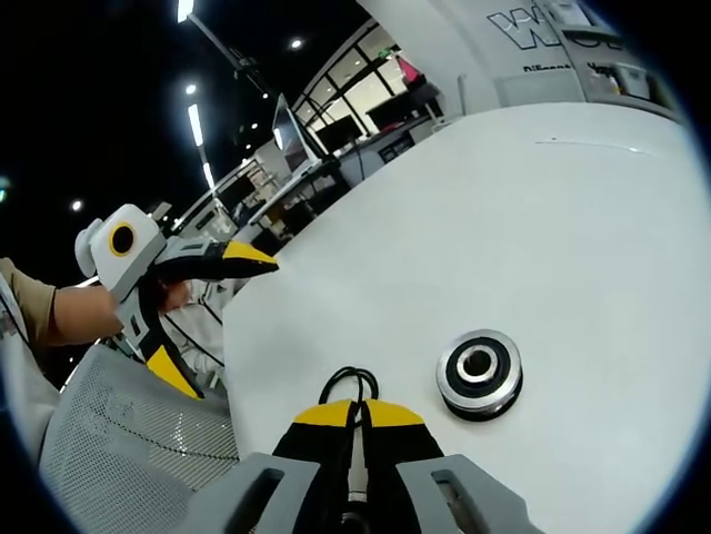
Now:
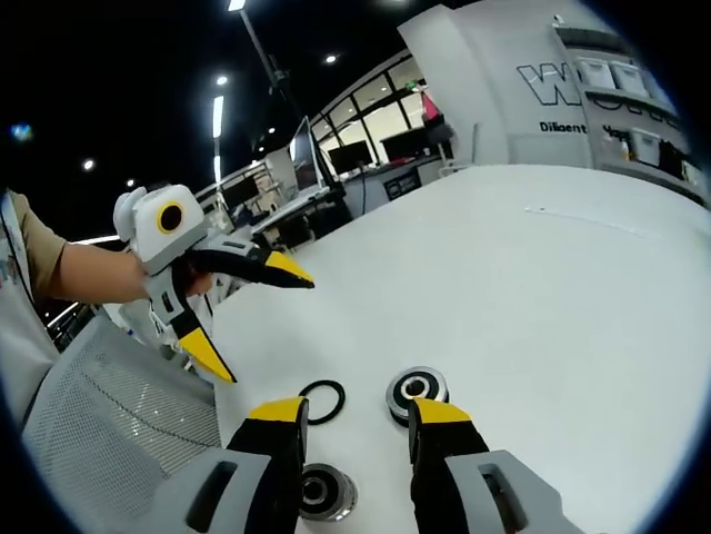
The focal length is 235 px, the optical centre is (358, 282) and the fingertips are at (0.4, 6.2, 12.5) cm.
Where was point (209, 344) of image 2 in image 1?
[172, 362]
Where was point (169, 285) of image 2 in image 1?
[136, 307]
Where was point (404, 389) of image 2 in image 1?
[462, 366]
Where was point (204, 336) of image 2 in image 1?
[167, 354]
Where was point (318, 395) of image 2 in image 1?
[343, 390]
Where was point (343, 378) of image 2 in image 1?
[371, 365]
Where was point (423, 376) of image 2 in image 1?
[486, 344]
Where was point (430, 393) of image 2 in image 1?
[499, 367]
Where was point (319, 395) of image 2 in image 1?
[345, 390]
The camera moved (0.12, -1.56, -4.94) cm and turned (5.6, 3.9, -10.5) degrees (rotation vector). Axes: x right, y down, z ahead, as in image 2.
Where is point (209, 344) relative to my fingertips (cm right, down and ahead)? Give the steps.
Same point in image 1: (172, 362)
Lens distortion: too large to triangulate
Depth by eye: about 13.4 cm
Right of the camera: about -10.2 cm
Down from the camera: about 4.3 cm
Offset = (right, down, depth) - fingertips = (-10.2, 4.3, 13.4) - (0.4, 6.2, 12.5) = (-10.6, -1.9, 0.9) cm
Between the fingers? no
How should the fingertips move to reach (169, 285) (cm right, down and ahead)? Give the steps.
Same point in image 1: (136, 307)
Lens distortion: too large to triangulate
Depth by eye: about 15.0 cm
Right of the camera: about -15.8 cm
Down from the camera: about 0.3 cm
Offset = (right, down, depth) - fingertips = (-15.8, 0.3, 15.0) - (0.4, 6.2, 12.5) = (-16.2, -5.9, 2.5) cm
Between the fingers? no
